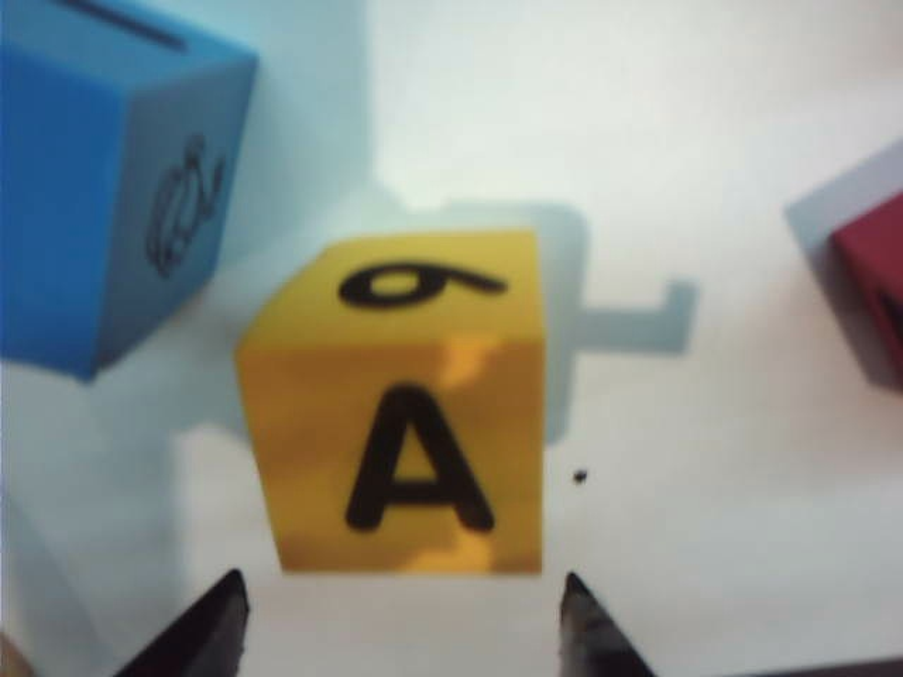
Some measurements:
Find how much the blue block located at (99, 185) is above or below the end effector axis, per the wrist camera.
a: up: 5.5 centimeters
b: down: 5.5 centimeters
a
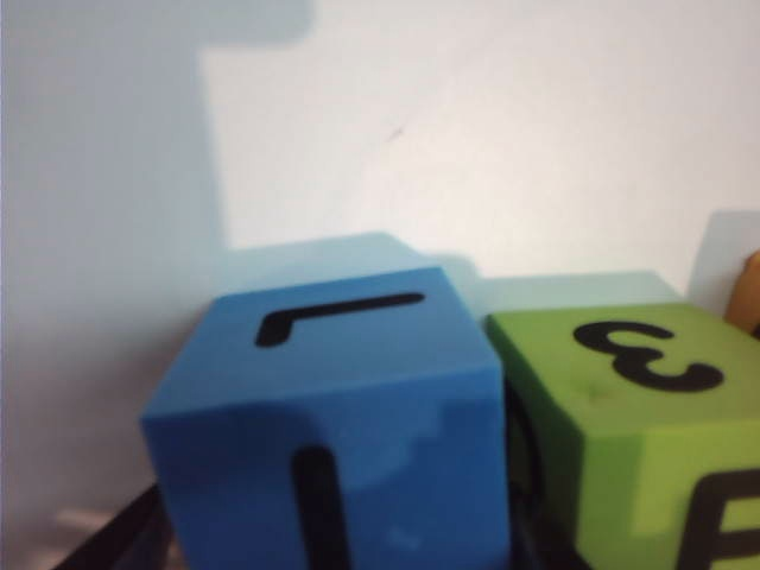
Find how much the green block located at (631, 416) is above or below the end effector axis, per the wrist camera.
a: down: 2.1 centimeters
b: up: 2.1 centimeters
b
